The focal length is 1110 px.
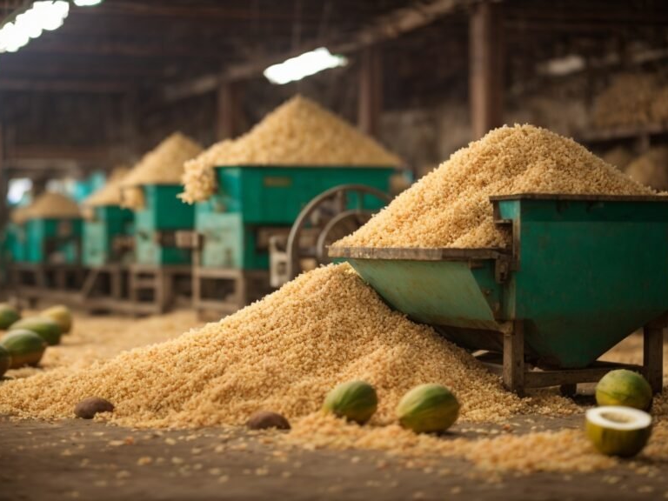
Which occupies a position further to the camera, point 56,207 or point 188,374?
point 56,207

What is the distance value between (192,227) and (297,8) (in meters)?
3.41

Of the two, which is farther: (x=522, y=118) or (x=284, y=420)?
(x=522, y=118)

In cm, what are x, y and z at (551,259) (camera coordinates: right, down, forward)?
(133, 6, 676)

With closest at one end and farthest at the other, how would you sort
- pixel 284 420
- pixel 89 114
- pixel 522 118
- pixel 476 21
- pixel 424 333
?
pixel 284 420 → pixel 424 333 → pixel 476 21 → pixel 522 118 → pixel 89 114

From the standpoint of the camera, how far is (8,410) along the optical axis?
6.94 metres

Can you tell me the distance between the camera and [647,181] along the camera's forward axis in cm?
1397

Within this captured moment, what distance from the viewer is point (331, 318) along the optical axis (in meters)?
7.18

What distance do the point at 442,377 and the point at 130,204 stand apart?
9.79m

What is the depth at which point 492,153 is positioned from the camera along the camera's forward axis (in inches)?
284

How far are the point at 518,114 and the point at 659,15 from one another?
15.6 feet

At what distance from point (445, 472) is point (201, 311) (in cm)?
938

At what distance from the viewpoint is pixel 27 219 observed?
68.1ft

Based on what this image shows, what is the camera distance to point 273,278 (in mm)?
11409

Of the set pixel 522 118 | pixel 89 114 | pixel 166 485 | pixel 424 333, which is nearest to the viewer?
pixel 166 485

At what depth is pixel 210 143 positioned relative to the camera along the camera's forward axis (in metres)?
24.2

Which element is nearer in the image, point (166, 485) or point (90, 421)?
point (166, 485)

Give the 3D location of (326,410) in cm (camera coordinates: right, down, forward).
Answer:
(-4, 87, 609)

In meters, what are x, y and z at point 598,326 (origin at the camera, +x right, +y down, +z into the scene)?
(1.68, 0.48, 7.03)

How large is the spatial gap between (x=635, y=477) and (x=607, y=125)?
1108 centimetres

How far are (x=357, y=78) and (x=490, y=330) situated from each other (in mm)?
14637

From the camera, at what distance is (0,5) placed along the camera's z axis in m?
13.4

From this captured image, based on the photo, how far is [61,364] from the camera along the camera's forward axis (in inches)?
380
